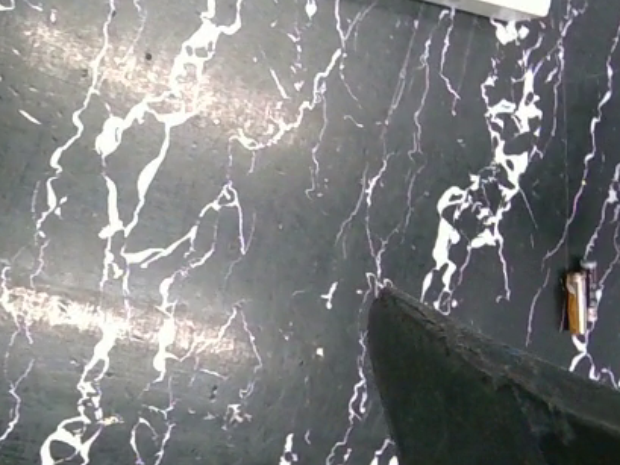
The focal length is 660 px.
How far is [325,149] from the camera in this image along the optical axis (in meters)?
0.379

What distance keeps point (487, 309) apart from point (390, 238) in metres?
0.093

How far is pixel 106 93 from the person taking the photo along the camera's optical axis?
0.314 meters

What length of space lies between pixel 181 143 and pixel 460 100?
178 mm

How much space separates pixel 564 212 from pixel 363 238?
0.155 meters

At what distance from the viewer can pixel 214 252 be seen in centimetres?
35.7

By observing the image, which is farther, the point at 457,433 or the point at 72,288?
the point at 72,288

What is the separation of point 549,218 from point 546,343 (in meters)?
0.087

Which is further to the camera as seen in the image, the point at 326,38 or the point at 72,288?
the point at 326,38

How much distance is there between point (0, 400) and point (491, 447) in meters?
0.287

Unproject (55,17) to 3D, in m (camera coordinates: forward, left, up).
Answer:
(0.296, 0.122, 0.104)

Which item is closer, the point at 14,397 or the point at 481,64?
the point at 14,397

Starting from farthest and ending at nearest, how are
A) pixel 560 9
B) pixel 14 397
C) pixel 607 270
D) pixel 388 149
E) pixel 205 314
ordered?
pixel 607 270 → pixel 560 9 → pixel 388 149 → pixel 205 314 → pixel 14 397

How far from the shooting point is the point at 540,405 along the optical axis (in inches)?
3.44

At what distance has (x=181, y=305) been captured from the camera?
0.352m

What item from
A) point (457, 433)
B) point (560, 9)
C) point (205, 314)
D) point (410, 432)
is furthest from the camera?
point (560, 9)

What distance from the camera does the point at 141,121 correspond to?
12.80 inches

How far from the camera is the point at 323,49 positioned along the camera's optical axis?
0.368 m

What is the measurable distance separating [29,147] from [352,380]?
0.237 metres

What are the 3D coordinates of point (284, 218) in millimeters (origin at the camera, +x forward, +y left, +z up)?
(374, 16, 8)

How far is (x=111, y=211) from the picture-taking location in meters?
0.325

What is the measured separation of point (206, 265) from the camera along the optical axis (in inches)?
14.01

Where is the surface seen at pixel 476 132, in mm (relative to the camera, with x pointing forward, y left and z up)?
(428, -99, 62)
